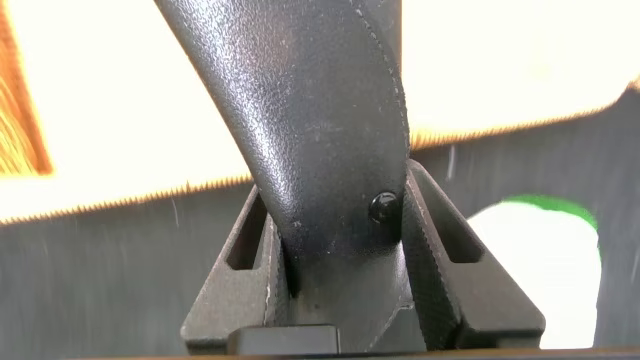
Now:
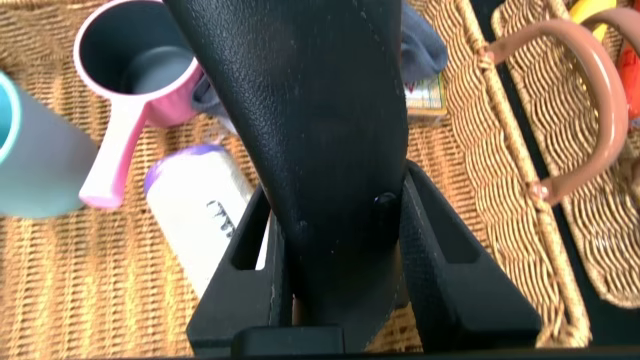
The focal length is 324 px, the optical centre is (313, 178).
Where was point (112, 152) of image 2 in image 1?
out of view
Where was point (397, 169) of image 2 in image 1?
on the gripper
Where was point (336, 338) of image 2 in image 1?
on the gripper
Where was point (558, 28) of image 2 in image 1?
out of view
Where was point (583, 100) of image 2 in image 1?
out of view
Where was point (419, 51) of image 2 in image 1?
out of view
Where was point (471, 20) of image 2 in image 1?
out of view
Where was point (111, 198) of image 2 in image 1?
out of view
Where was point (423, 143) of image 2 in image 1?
out of view
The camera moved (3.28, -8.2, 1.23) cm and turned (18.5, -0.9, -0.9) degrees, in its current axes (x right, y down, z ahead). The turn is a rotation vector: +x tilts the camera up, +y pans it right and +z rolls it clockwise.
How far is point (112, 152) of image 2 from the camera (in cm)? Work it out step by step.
Match in image 1: out of view, so can't triangulate
Estimated depth ≈ 19.6 cm
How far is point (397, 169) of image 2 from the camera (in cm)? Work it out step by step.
Match in image 1: it moves with the camera, so can't triangulate
Estimated depth ≈ 9.9 cm
